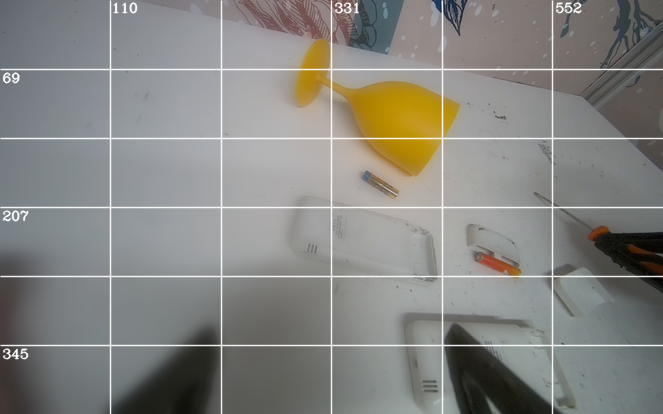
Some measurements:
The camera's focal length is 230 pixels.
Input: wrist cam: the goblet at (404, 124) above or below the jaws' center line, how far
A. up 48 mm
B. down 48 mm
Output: A
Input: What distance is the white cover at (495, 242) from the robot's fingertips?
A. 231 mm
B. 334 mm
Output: A
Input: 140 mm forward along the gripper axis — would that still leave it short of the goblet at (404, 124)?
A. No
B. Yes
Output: B
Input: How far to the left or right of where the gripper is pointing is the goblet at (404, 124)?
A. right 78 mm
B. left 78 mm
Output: A
